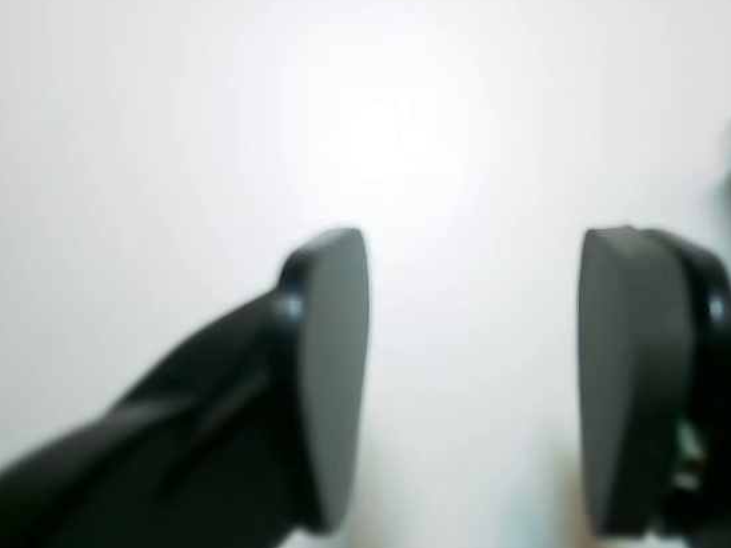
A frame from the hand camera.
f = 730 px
Could you work out the distance between the spot at pixel (276, 54) and the spot at pixel (359, 212) in millimetres? Just the number.
Answer:
44
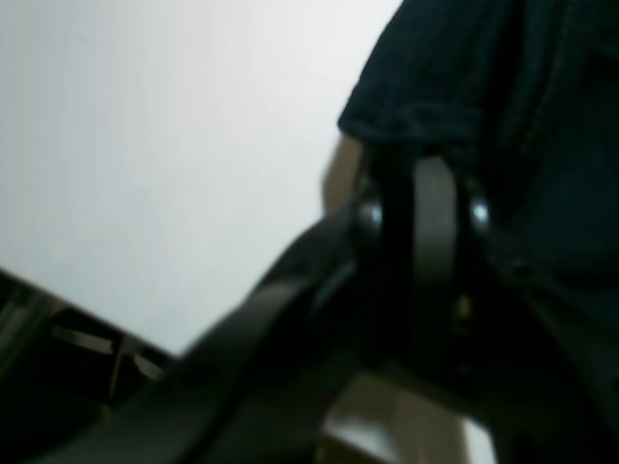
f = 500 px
Could you work out the distance between the spot at pixel (231, 32) and the spot at pixel (29, 189) in millimetres? Just the number.
Answer:
71
